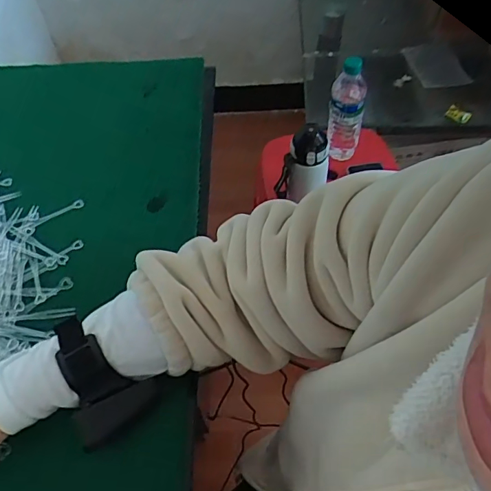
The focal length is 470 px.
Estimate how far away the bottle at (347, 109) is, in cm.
94.3
